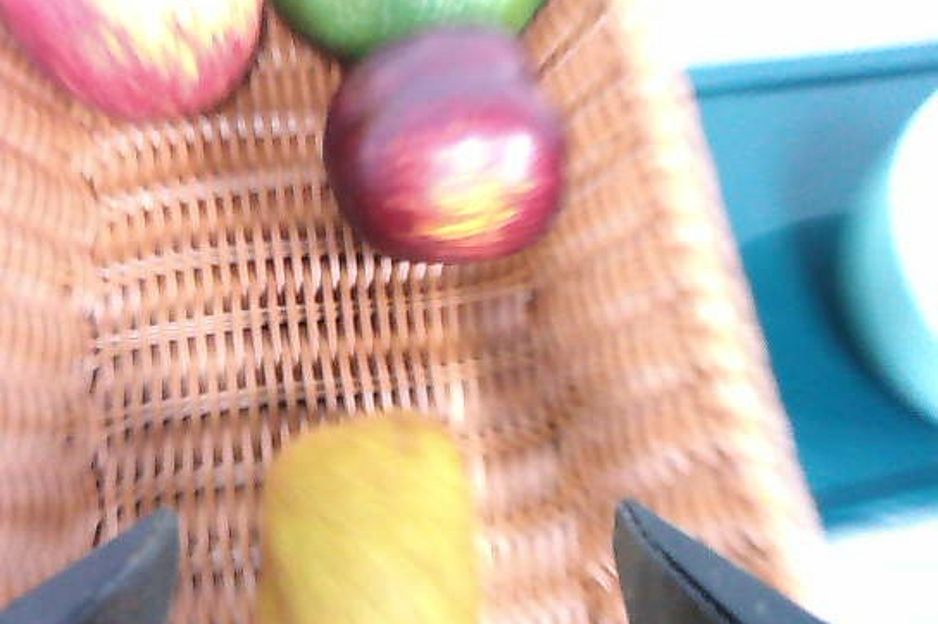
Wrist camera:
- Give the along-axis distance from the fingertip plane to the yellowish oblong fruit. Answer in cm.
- That'd be 3.3 centimetres.
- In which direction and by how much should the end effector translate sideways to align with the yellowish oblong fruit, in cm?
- Estimate: 0.8 centimetres left.
